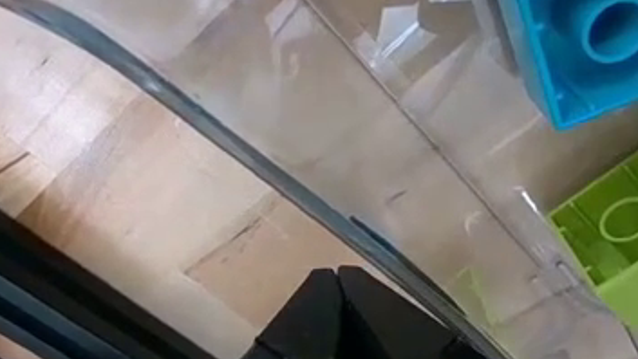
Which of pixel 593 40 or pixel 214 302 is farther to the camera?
pixel 214 302

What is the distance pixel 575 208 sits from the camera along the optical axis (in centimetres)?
16.1

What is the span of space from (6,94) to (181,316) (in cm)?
8.3

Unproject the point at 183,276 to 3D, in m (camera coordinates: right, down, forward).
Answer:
(-0.040, 0.029, 0.172)

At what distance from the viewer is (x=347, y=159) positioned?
0.504 ft

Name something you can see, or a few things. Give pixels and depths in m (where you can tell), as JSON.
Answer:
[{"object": "clear tray", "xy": [159, 91]}, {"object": "blue block", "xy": [606, 22], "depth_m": 0.124}]

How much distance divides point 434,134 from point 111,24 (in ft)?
0.27

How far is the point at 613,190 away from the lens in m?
0.16

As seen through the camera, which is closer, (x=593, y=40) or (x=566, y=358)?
(x=593, y=40)

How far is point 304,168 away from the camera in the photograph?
6.07 inches

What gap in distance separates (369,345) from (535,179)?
3.91 inches

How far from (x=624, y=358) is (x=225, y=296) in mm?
136

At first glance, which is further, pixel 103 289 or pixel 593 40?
pixel 103 289

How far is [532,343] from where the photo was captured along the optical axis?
0.19m

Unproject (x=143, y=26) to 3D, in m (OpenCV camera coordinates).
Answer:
(-0.040, -0.035, 0.132)

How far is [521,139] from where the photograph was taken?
15.4cm

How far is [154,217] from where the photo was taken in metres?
0.16

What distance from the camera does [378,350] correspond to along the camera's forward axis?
7.4 cm
